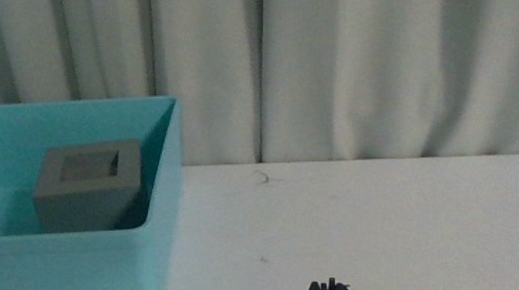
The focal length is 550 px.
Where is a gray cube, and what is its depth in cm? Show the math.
Position in the image: (89, 191)
Opposite edges: (35, 190), (140, 183)
Size in the image = sqrt((140 - 35)^2 + (190 - 183)^2) = 105 px
Physical size ≈ 8.7 cm
Distance = focal length * physical size / size in the image = 550 * 8.7 / 105 = 45.6 cm
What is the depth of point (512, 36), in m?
0.564
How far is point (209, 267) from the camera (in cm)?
50.3
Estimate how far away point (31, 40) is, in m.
0.561
